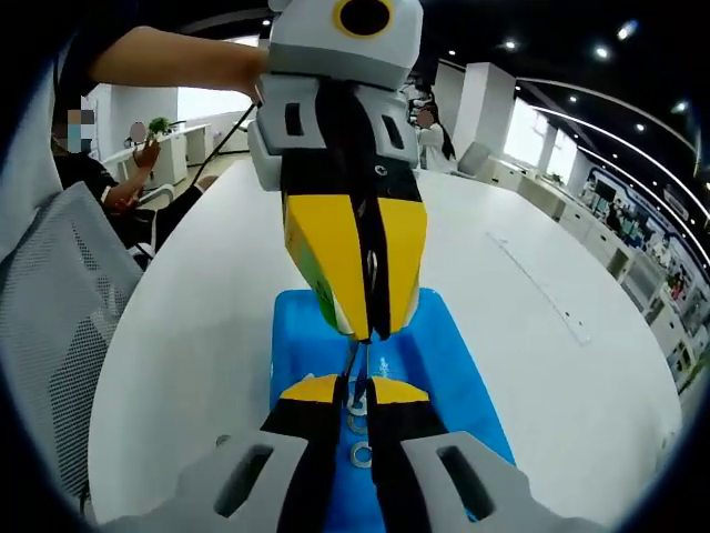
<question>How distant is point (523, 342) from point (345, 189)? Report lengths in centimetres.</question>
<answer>25.8 cm.</answer>
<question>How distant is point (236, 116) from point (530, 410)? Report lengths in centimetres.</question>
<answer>482.3 cm.</answer>
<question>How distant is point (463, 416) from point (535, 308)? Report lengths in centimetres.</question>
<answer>23.4 cm.</answer>
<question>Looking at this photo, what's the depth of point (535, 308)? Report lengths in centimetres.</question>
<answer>26.0 cm.</answer>
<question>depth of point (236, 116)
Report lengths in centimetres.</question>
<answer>314.9 cm.</answer>
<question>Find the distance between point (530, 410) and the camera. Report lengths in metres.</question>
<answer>0.145 m.</answer>
